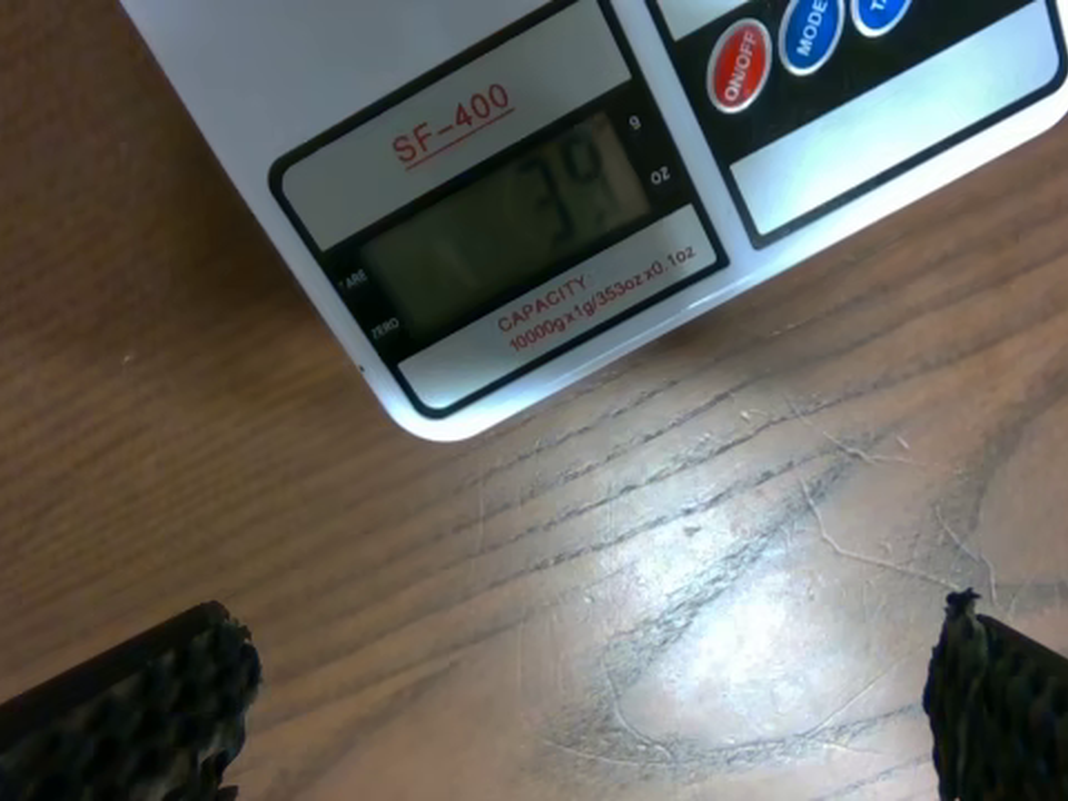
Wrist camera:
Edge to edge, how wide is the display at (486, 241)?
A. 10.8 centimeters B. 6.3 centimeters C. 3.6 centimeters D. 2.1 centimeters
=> D
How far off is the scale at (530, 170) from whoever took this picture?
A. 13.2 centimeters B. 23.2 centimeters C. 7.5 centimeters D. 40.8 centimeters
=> A
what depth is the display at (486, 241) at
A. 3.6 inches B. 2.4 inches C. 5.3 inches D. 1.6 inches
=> C
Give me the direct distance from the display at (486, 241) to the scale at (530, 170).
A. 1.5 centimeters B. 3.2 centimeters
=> A
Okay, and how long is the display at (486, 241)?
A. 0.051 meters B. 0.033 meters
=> A
